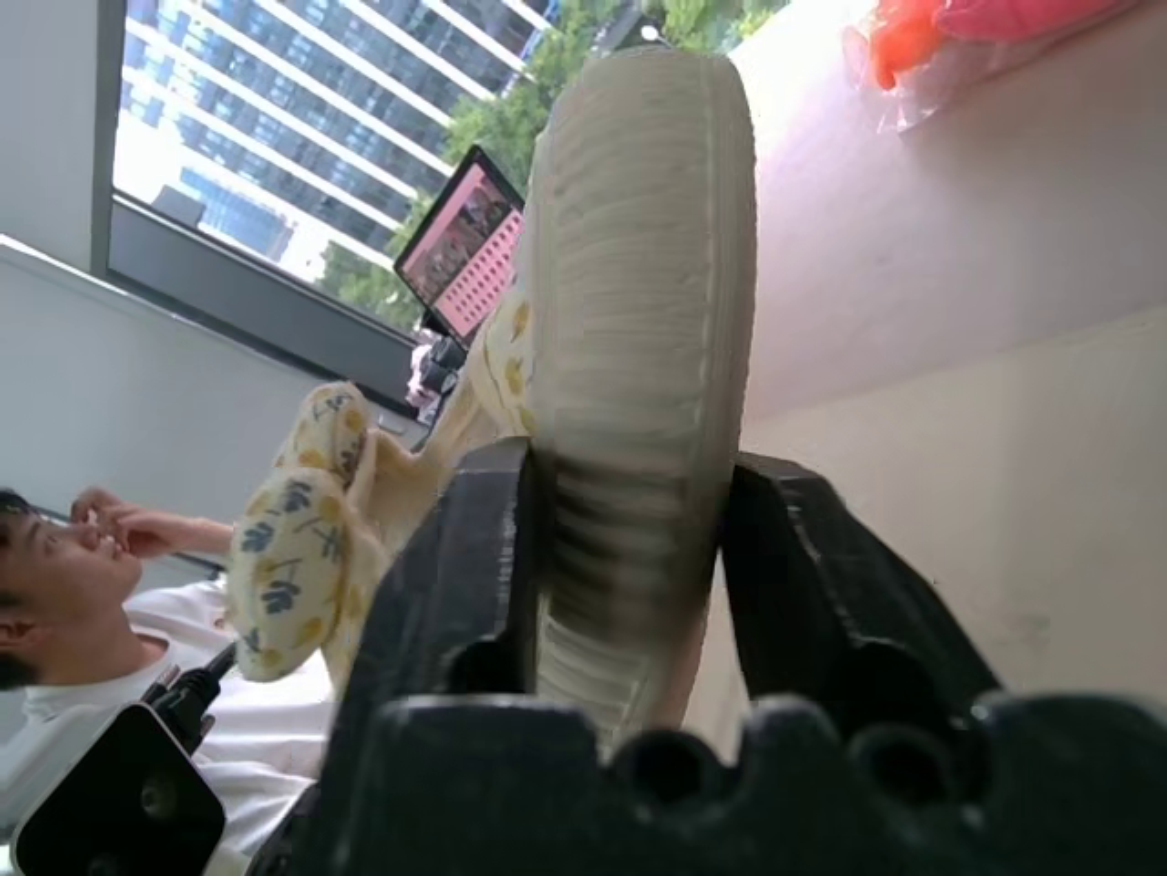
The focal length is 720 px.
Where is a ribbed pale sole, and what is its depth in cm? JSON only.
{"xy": [642, 181], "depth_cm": 8.8}
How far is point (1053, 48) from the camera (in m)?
0.28
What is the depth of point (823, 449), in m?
0.31
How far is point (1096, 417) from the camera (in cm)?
21.8
